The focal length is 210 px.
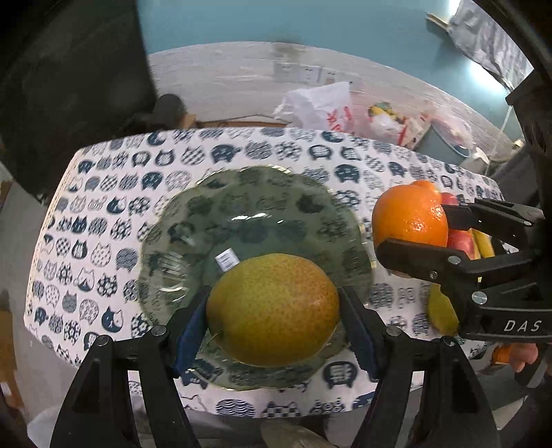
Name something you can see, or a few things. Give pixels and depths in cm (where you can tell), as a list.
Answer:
- large yellow-green pear (273, 308): 8.1 cm
- table (104, 214): 26.7 cm
- green glass plate (248, 214)

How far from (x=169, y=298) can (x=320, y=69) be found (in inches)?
33.40

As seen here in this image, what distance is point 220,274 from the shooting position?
0.245 m

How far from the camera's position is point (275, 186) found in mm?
278

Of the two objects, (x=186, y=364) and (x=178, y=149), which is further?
(x=178, y=149)

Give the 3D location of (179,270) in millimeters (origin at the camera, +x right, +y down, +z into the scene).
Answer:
(-119, 48, 244)

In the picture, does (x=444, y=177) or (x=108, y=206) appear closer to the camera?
(x=108, y=206)

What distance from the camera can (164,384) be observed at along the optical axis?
0.150ft

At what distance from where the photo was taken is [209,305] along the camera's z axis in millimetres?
93

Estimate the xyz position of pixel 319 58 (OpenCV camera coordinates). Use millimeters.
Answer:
(165, -638, 568)

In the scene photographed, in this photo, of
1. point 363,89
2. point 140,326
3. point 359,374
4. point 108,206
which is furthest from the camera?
point 363,89

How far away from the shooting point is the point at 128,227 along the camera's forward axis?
266 millimetres

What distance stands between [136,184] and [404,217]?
36.7cm

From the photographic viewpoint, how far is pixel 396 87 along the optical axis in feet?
2.012

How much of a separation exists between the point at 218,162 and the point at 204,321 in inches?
10.70

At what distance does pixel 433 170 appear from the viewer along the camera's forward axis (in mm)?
336

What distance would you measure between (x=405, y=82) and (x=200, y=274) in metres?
0.977

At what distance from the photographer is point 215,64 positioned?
58.8cm
